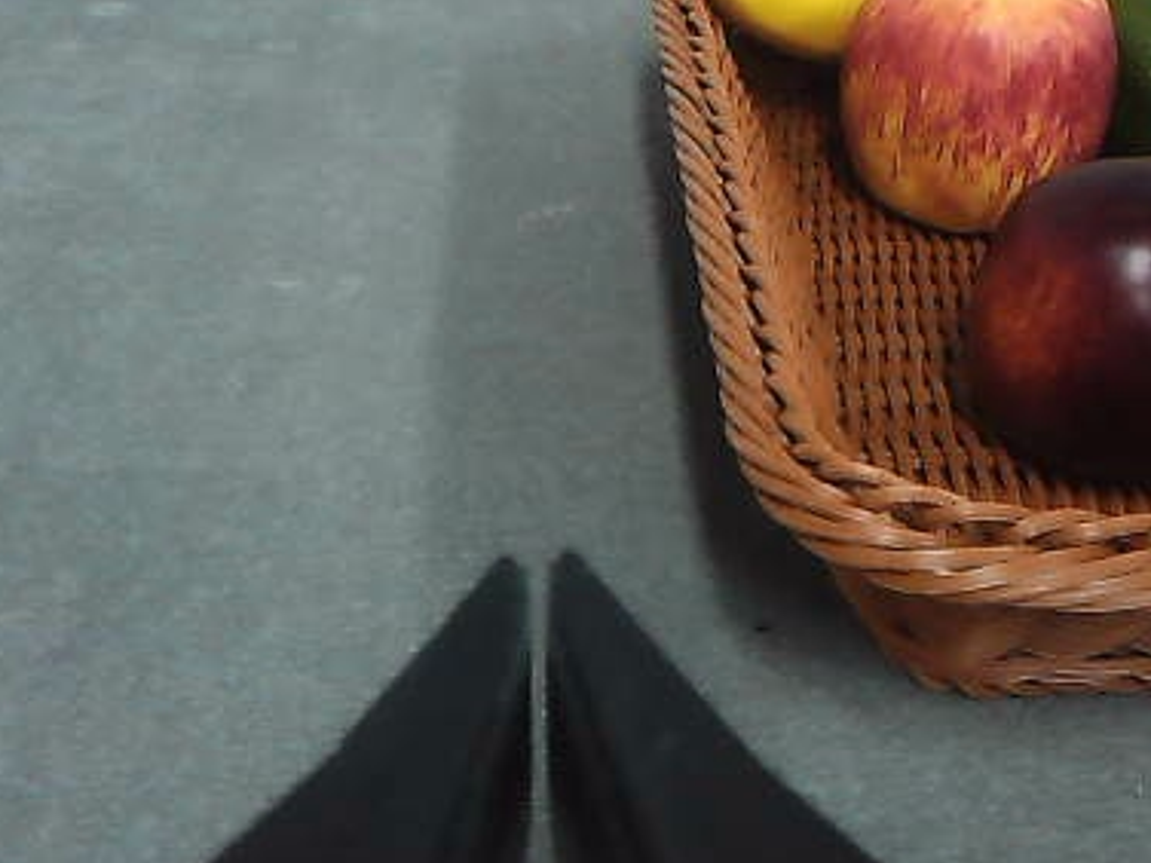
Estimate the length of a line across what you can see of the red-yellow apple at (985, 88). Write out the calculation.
Actual size ≈ 6.7 cm
Opposite edges: (840, 88), (1112, 88)
Size in pixels = 1112 - 840 = 272 px
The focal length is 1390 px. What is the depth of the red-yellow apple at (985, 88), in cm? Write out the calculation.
Depth = focal length × actual size / size in pixels = 1390 × 6.7 / 272 = 34.2 cm
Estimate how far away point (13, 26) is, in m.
0.51
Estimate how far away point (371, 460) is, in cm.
31.2
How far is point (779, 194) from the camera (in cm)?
37.3
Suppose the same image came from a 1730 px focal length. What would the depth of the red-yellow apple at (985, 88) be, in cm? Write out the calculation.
Depth = focal length × actual size / size in pixels = 1730 × 6.7 / 272 = 42.6 cm
